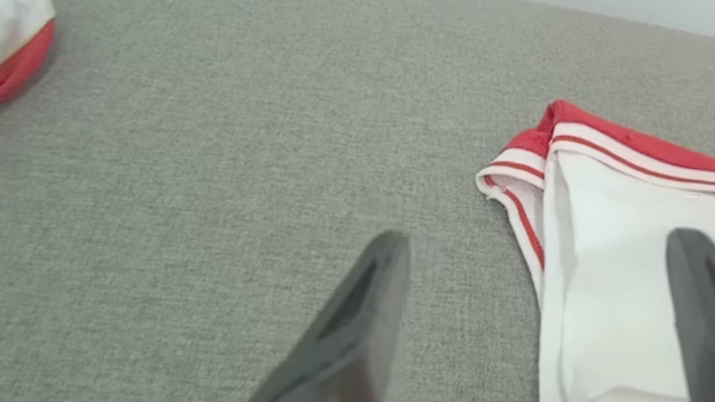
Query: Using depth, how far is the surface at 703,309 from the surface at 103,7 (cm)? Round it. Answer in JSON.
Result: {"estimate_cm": 35}
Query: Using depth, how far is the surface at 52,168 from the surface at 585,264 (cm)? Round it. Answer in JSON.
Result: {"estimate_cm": 19}
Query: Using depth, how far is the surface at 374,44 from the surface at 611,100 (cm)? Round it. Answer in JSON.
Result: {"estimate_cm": 13}
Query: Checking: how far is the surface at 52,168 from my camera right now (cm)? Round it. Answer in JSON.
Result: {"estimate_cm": 27}
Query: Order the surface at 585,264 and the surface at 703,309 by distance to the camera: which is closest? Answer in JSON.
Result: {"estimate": "surface at 703,309"}
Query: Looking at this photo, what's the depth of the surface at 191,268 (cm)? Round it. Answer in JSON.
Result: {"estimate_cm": 23}
